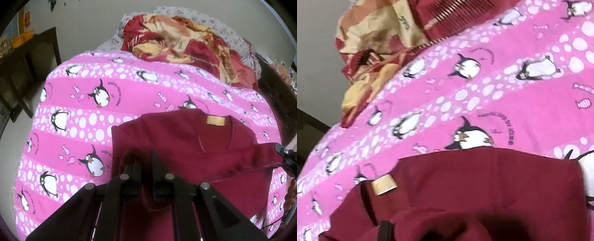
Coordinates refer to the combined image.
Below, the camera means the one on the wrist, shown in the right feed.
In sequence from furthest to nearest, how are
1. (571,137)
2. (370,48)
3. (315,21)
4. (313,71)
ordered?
(313,71)
(315,21)
(370,48)
(571,137)

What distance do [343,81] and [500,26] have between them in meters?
1.375

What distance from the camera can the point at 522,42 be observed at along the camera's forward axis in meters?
0.284

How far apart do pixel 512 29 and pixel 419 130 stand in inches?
7.84

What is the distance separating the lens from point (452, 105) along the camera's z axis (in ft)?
0.958

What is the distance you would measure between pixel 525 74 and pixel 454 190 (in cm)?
15.0

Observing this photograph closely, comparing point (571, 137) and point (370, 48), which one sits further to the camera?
point (370, 48)

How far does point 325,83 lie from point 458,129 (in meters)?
1.517

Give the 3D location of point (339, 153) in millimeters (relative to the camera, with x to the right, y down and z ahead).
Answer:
(-210, 61, 417)

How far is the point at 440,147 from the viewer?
246mm

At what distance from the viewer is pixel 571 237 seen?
13.0 centimetres

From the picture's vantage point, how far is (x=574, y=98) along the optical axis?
0.182 meters

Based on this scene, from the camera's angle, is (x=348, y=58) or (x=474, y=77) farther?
(x=348, y=58)

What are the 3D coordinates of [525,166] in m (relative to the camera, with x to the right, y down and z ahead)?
(0.065, 0.033, 0.172)

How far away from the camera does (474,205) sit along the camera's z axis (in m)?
0.191

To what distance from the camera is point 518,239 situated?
0.494 feet

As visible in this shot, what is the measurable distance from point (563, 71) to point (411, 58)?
32.7 centimetres

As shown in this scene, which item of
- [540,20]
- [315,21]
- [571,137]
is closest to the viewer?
[571,137]

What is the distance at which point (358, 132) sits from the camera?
0.417 metres

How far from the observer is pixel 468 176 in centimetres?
20.0

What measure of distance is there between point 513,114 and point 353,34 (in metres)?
0.577

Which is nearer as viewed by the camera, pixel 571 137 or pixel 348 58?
pixel 571 137

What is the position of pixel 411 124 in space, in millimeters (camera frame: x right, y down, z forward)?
(-46, 6, 312)
